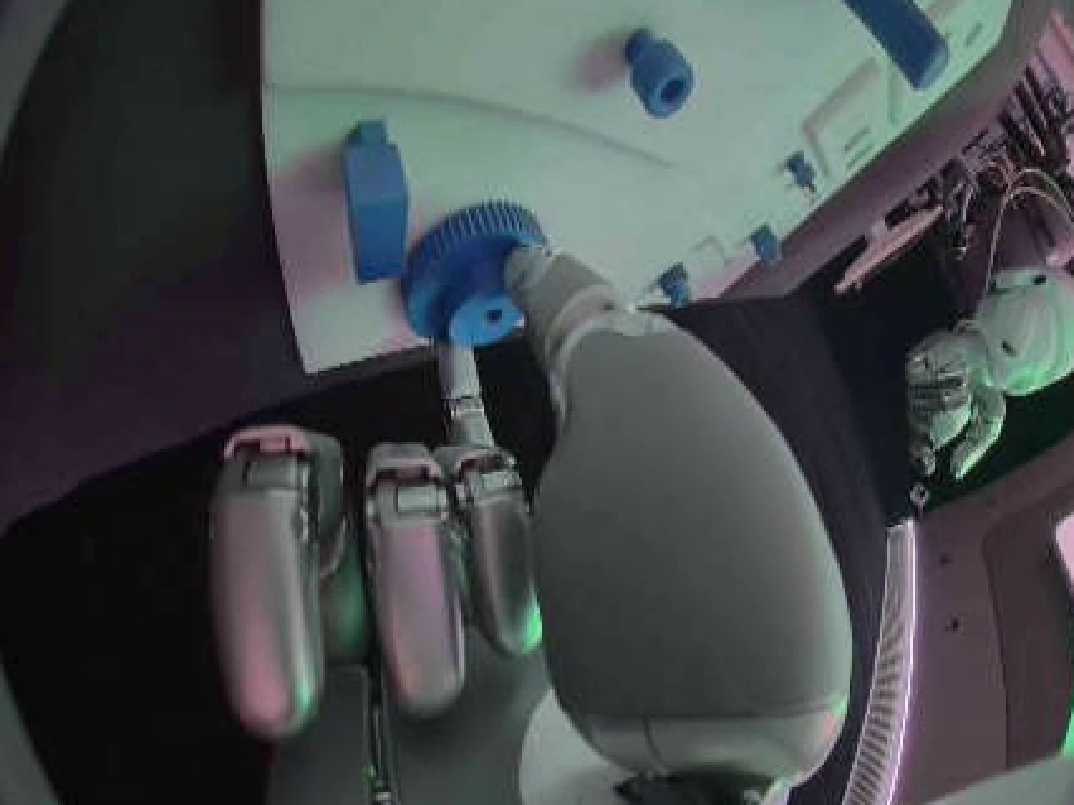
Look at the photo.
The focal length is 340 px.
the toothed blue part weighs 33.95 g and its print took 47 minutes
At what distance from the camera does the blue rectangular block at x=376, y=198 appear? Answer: 57 mm
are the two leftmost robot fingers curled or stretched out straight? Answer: curled
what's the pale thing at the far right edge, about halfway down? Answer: another robot hand
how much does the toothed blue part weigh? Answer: 33.95 g
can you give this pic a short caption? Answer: robot hand gripping a blue gear
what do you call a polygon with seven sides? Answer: a polygon with seven sides is called a heptagon.
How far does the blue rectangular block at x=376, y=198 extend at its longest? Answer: 31 mm
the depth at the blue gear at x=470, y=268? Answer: 113 mm
